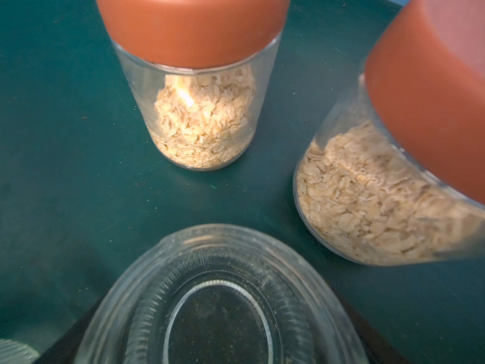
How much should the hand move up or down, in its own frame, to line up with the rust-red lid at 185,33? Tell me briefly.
Shift 96 mm up.
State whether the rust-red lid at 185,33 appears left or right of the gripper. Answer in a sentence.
Relative to the gripper, the rust-red lid at 185,33 is on the left.
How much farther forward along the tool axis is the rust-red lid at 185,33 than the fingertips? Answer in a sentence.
Only counting the approach direction, the rust-red lid at 185,33 is forward of the fingertip plane by 22 mm.
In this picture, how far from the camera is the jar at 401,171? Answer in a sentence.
The distance between the lens and the jar at 401,171 is 67 mm.
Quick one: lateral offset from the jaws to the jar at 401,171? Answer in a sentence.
The off-center distance of the jar at 401,171 from the gripper centerline is 61 mm to the right.
